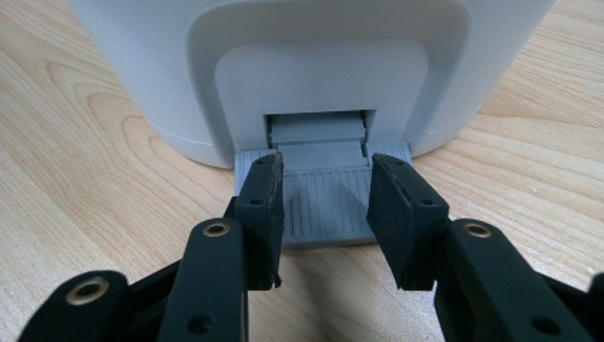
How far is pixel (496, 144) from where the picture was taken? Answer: That's 142mm.
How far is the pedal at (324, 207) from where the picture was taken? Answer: That's 98mm.
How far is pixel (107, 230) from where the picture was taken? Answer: That's 120mm.
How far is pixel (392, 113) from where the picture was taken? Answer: That's 112mm.
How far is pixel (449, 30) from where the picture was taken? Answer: That's 80mm.
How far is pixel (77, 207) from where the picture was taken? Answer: That's 125mm.
